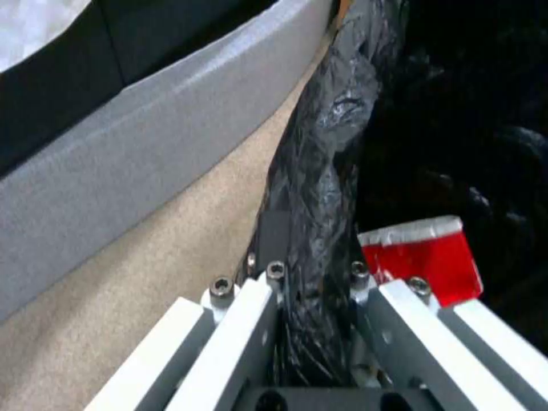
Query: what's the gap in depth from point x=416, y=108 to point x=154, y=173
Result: 11.9 inches.
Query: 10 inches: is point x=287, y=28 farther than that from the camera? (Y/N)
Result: Y.
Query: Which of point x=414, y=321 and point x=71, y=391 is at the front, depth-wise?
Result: Point x=414, y=321.
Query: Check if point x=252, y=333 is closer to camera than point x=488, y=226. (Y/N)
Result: Y.
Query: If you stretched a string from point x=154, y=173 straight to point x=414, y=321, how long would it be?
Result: 19.4 inches.
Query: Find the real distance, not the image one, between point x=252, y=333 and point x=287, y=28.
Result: 24.6 inches.
